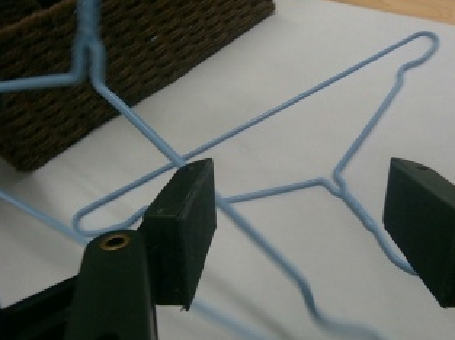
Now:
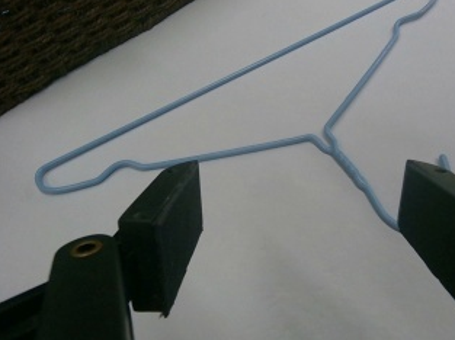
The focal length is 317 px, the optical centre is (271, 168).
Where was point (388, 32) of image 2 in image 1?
[393, 78]
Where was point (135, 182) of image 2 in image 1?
hidden
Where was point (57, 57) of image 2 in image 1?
[93, 111]
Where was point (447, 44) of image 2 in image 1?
[449, 87]
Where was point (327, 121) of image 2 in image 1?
[337, 165]
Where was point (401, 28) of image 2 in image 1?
[406, 73]
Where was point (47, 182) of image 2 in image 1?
[82, 226]
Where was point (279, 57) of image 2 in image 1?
[291, 104]
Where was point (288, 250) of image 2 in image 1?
[301, 291]
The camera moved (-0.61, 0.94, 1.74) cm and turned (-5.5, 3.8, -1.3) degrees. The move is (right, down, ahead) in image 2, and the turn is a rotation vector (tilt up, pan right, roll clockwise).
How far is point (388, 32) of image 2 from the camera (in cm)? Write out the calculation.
Same point in image 1: (393, 78)
Lens distortion: small
With the camera's turn undone = (393, 78) rotated by (5.5, -3.8, 1.3) degrees = (375, 49)
Shift in y = 49 - 32 = 17 px
Pixels from centre = 49 - 168 = -119 px
Depth = (focal length * move down - pixels from centre * move ahead) / shift = (317 * 0.94 - (-119) * 1.74) / 17 = (297.98 - (-207.06)) / 17 = 505.04 / 17 = 29.7 cm
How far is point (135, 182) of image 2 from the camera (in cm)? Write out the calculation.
Same point in image 1: hidden, so can't triangulate
Depth: about 23.2 cm
